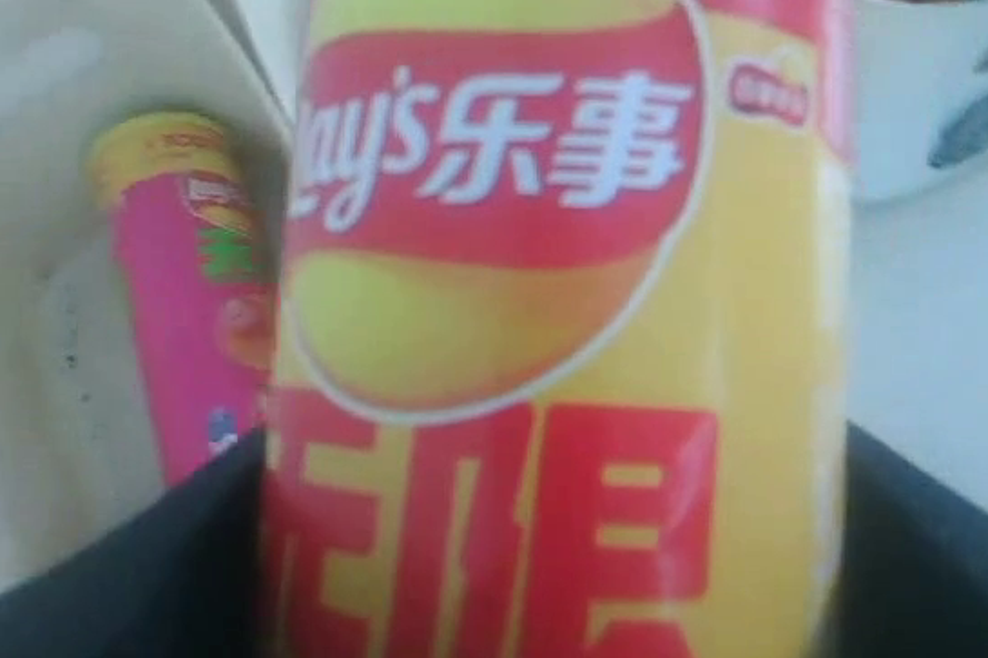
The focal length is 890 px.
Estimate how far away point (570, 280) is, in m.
0.075
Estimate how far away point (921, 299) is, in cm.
40.3
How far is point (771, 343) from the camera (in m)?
0.081
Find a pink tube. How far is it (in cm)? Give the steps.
Location: (184, 299)
Edges: (132, 305), (261, 275)
Size in pixels = sqrt((261 - 132)^2 + (305 - 275)^2) = 132 px
True size ≈ 5.3 cm
Depth = focal length * true size / size in pixels = 890 * 5.3 / 132 = 35.7 cm
